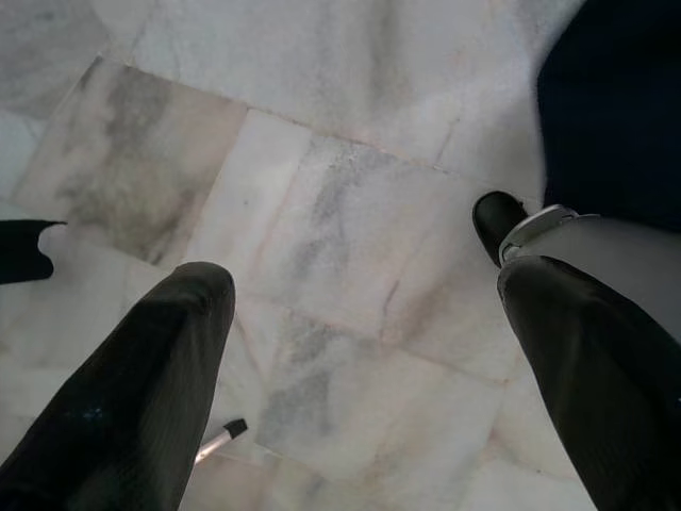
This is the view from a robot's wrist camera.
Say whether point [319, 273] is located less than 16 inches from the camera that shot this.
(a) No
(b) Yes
a
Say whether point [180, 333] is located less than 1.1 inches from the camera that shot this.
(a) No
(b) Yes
a
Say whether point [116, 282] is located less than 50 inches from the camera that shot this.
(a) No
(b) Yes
b
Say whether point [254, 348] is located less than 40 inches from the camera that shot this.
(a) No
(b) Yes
b
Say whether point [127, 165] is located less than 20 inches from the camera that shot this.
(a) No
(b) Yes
a
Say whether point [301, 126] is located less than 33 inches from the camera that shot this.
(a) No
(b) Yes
b
